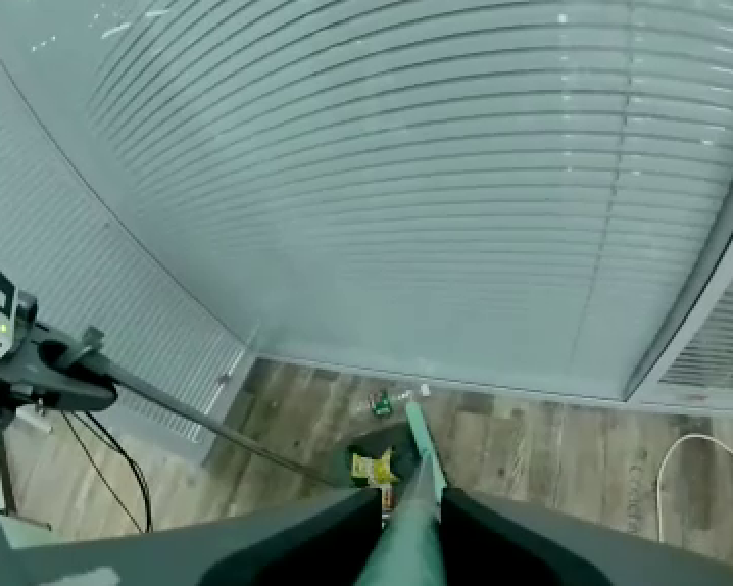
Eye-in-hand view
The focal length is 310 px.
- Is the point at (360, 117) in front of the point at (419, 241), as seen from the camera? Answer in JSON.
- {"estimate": true}
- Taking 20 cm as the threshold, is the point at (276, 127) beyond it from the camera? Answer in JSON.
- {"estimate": true}
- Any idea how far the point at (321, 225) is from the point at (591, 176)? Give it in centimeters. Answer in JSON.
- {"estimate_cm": 42.5}
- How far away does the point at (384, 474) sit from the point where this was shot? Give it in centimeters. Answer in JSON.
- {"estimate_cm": 68.6}
